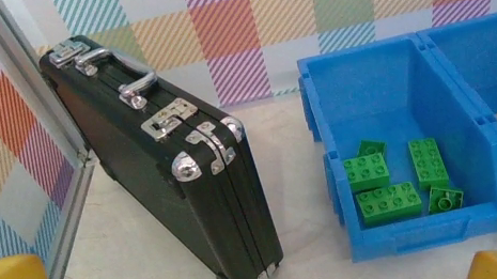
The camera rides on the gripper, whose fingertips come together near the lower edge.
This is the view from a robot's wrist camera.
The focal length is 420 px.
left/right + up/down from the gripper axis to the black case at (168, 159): 2.4 in to the left, 3.5 in down.
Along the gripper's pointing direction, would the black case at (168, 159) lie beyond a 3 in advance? Yes.
